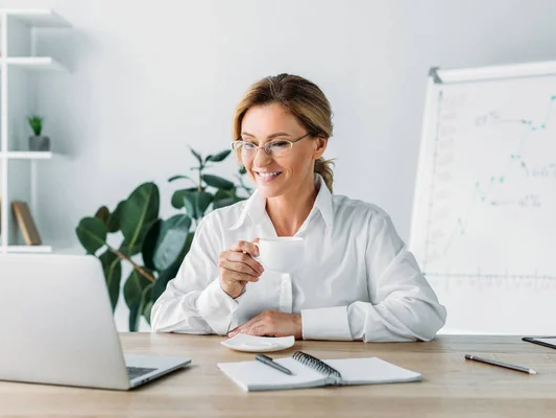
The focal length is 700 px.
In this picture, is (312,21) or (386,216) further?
(312,21)

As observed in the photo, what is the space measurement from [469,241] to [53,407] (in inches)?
87.0

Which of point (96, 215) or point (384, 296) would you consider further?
point (96, 215)

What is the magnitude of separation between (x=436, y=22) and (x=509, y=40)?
35 cm

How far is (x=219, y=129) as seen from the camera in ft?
11.4

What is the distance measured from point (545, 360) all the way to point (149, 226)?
1995 mm

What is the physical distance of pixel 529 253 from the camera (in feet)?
9.36

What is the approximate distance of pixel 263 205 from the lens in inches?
77.6

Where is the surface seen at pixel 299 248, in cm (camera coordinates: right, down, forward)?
(5, 8, 147)

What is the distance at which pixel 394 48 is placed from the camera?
340cm

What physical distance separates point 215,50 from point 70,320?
2.51 meters

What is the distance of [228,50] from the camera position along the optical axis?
136 inches

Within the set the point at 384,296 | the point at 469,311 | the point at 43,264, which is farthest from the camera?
the point at 469,311

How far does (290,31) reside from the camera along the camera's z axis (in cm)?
343

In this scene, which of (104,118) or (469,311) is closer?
(469,311)

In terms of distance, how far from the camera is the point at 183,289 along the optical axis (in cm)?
188

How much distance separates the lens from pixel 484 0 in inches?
132

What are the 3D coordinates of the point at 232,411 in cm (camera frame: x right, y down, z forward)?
(-7, 30, 104)

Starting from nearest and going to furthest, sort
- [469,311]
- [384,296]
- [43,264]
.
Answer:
[43,264] < [384,296] < [469,311]

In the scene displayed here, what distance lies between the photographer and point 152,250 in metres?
3.04

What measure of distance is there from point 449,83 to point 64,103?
6.01 feet

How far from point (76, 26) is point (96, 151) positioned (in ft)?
2.00

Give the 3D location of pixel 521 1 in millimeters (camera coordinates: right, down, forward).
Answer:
(1152, -981, 3336)
